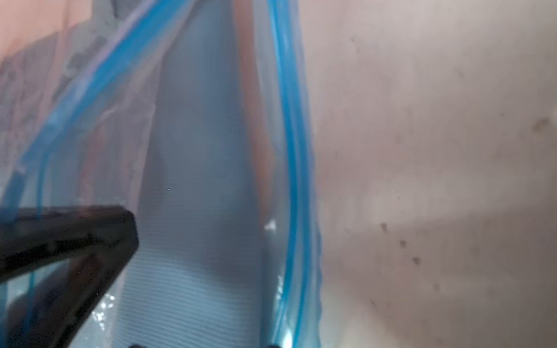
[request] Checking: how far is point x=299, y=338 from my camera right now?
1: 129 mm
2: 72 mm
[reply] 1
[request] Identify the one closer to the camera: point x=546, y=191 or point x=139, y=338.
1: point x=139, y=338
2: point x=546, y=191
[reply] 2
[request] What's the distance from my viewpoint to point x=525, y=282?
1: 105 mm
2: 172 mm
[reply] 1
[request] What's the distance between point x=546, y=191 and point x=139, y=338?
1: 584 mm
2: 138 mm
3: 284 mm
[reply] 2
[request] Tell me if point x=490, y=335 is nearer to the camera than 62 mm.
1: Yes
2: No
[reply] 2
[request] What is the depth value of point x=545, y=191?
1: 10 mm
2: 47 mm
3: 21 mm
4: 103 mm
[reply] 4
